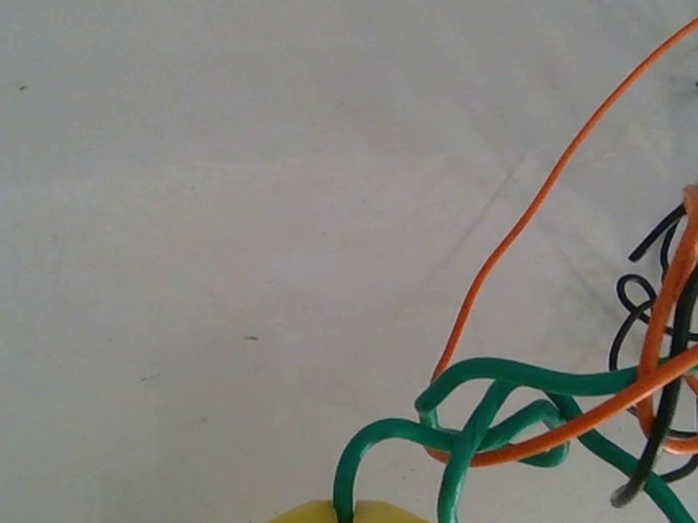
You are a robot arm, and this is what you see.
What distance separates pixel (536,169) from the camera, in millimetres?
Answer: approximately 174 mm
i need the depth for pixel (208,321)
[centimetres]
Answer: approximately 15.1 cm
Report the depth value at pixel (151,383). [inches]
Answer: approximately 5.7 in
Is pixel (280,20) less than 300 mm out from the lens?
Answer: yes
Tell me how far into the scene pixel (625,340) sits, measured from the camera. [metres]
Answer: approximately 0.172 m
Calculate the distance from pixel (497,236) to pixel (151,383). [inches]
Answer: approximately 3.7 in
